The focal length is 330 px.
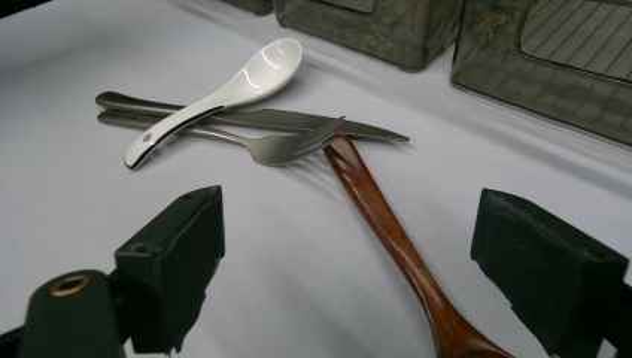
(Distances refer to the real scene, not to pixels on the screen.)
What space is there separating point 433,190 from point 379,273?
5.0 cm

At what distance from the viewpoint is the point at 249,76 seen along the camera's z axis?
8.60 inches

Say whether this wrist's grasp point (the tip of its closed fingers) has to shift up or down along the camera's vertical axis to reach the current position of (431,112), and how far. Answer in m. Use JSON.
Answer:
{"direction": "up", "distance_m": 0.045}

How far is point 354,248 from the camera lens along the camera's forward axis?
5.57 inches

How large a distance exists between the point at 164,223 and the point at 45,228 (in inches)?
6.13

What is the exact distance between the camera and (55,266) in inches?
6.23

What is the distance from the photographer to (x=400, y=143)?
0.18 metres

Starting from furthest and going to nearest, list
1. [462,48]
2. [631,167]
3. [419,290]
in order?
[462,48], [631,167], [419,290]

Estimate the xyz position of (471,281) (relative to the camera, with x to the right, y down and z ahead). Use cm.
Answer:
(6.1, 4.0, 12.5)

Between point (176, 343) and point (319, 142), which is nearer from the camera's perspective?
point (176, 343)

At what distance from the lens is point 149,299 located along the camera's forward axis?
0.202 feet

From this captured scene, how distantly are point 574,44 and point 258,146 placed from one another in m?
0.22

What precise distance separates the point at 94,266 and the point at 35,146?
132 mm

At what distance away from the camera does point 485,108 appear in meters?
0.19

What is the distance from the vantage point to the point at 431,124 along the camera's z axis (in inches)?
7.20

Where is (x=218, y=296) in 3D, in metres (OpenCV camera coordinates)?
(-0.041, 0.050, 0.137)

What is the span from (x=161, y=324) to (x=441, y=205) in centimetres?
12.4

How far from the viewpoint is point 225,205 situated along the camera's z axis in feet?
0.55

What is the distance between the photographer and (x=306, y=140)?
17.6 cm

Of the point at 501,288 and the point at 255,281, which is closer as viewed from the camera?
the point at 501,288

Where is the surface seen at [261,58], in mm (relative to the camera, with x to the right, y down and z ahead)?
(-37, -82, 221)

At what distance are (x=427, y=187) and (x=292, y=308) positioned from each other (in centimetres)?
8.3

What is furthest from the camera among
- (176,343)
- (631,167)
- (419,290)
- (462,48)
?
(462,48)

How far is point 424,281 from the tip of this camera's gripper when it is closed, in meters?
0.05

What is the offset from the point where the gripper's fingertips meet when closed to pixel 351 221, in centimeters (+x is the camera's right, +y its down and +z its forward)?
(0.7, 1.3, 3.8)

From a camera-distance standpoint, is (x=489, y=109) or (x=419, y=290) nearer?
(x=419, y=290)

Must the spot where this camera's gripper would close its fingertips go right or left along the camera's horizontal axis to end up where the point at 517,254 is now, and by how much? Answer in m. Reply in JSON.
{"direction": "right", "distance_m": 0.039}
